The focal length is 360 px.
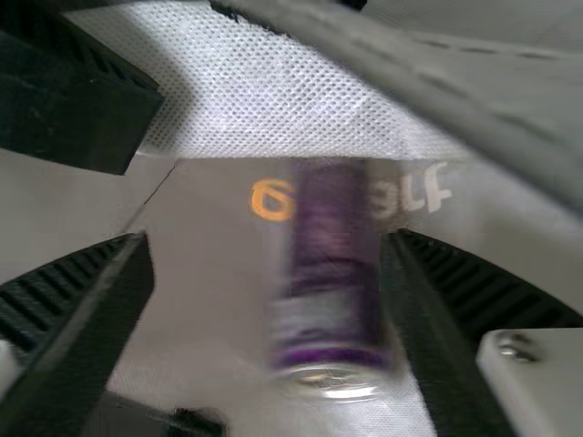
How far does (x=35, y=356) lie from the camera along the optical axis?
67mm

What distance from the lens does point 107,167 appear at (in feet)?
0.281

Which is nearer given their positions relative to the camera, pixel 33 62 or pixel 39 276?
pixel 33 62

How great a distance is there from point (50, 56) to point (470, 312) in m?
0.098

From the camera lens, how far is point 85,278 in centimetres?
8.9

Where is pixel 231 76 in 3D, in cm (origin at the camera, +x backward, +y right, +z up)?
(-8.4, -1.4, 3.3)

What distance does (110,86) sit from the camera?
74 millimetres

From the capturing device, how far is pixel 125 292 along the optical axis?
97 mm

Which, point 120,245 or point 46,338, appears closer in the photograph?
point 46,338

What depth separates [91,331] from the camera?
7.9 cm

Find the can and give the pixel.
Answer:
[330,259]

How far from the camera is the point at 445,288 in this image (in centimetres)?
8.5

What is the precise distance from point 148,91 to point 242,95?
2.1 centimetres

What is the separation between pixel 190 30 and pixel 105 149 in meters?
0.034

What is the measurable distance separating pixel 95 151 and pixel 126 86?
17mm

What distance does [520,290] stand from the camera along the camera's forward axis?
3.19 inches

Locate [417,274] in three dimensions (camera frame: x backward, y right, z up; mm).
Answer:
(-92, 32, -15)

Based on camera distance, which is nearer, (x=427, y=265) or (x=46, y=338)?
(x=46, y=338)
